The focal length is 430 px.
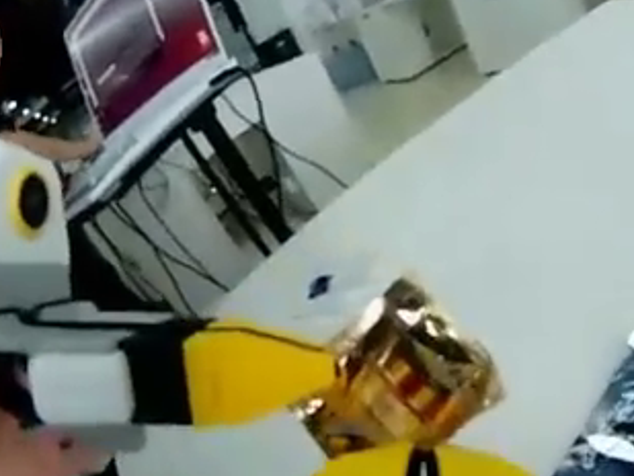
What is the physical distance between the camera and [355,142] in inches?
86.38

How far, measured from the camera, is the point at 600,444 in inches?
5.69

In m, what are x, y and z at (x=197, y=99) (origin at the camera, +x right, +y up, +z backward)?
(-0.135, 0.149, -0.443)

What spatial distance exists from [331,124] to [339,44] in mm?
2418

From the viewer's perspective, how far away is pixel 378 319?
0.139 meters

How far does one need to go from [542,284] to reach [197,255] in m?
1.712

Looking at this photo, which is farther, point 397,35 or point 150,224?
point 397,35

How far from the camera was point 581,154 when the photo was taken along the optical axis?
31.9 cm

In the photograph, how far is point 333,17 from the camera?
13.333ft

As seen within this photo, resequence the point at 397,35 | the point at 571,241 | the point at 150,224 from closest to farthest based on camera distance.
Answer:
the point at 571,241 → the point at 150,224 → the point at 397,35

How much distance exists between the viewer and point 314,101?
6.714ft

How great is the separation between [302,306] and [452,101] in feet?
8.671

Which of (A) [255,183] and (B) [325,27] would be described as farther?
(B) [325,27]

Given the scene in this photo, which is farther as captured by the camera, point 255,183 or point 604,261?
point 255,183

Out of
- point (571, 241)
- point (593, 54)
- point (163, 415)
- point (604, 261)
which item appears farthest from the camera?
point (593, 54)

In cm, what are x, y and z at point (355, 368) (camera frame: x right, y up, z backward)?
(1.2, -4.2, -13.6)

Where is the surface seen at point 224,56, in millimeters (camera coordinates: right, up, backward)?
(-119, 214, -477)

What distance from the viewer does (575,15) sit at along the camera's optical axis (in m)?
1.980

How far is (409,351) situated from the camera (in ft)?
0.420

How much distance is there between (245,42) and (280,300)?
498.9cm

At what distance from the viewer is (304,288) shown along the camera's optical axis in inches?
15.04

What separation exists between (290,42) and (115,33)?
425.3 cm

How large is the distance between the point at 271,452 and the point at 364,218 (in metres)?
0.244
